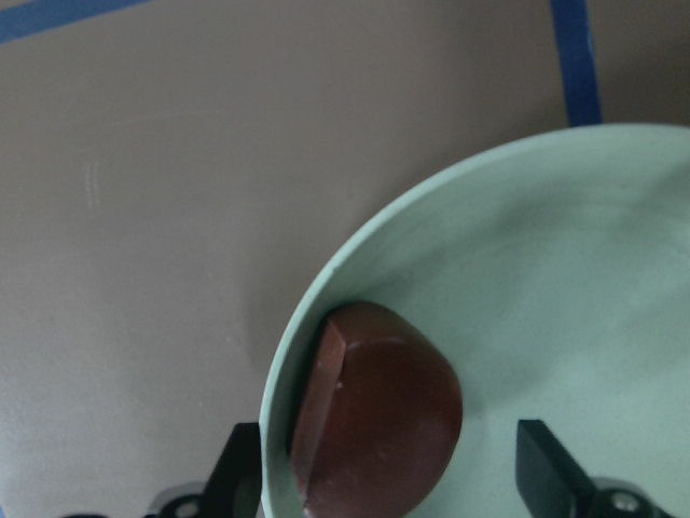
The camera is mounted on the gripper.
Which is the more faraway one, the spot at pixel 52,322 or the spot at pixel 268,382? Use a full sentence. Seen from the camera, of the spot at pixel 52,322 and the spot at pixel 268,382 the further one is the spot at pixel 52,322.
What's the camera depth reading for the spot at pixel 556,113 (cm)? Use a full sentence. Relative to the camera, the spot at pixel 556,113 sits at a depth of 15.1 cm.
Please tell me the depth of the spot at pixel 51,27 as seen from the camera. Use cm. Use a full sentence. In camera coordinates, the spot at pixel 51,27 has a depth of 16.1 cm.
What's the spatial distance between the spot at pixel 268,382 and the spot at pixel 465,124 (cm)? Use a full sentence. The spot at pixel 268,382 and the spot at pixel 465,124 are 9.8 cm apart.
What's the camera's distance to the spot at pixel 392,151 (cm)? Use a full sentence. The distance between the lens and the spot at pixel 392,151 is 15.7 cm.
